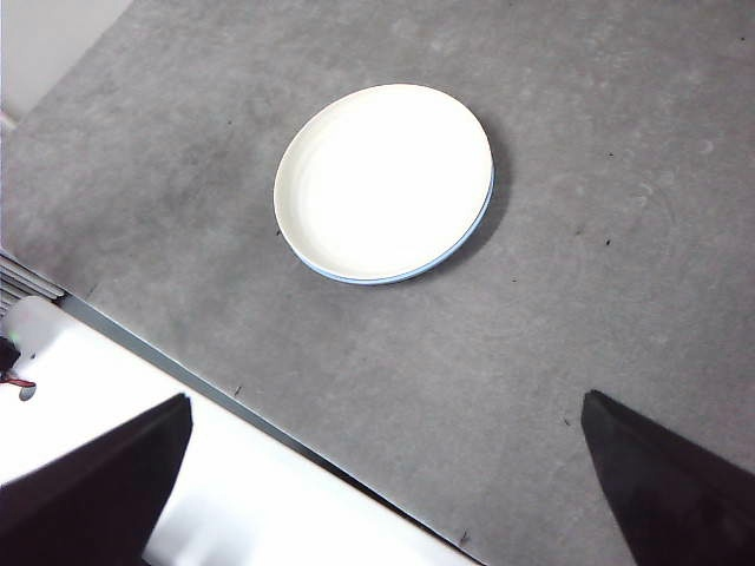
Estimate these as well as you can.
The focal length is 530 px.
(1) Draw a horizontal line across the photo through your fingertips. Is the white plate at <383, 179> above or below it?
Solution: above
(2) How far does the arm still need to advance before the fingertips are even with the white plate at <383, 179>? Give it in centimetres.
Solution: about 40.3 cm
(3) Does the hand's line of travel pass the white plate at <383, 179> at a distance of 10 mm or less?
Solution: no
